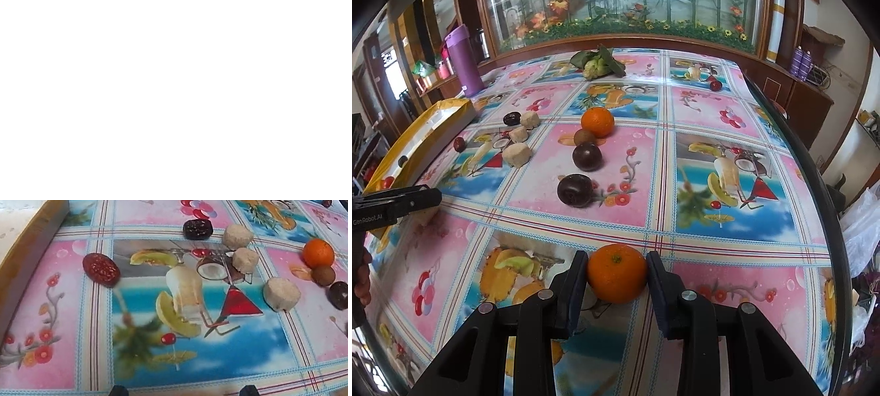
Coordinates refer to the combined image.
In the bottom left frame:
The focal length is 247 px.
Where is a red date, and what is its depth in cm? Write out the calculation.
Position in the image: (101, 267)
Edges: (93, 281), (109, 257)
Apparent span = sqrt((109 - 93)**2 + (281 - 257)**2) = 29 px
Real span ~ 1.9 cm
Distance = focal length * real span / apparent span = 247 * 1.9 / 29 = 16.2 cm
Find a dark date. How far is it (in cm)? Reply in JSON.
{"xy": [198, 228], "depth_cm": 19.9}
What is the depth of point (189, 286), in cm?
17.9
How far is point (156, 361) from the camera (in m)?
0.143
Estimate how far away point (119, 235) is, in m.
0.196
